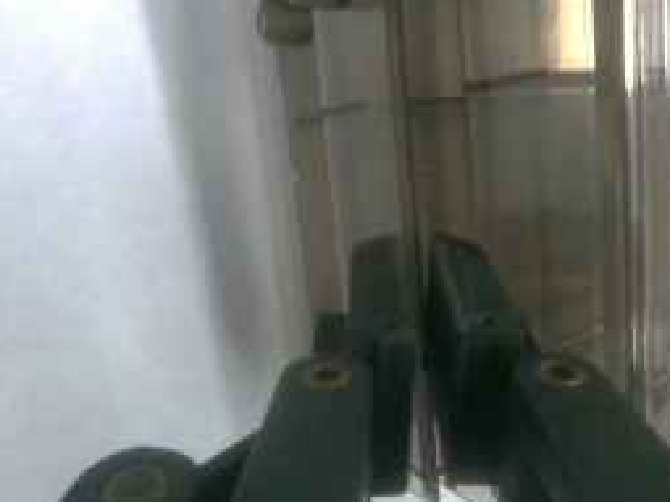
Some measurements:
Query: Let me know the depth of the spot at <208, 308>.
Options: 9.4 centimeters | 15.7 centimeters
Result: 15.7 centimeters
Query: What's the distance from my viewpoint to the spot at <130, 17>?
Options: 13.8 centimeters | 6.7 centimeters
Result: 13.8 centimeters
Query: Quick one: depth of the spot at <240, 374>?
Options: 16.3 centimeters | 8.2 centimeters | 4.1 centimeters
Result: 16.3 centimeters
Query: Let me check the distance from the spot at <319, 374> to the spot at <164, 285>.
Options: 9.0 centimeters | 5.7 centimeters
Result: 9.0 centimeters
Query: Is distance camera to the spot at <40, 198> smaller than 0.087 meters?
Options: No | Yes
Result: No
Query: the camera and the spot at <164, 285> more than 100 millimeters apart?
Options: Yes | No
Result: Yes
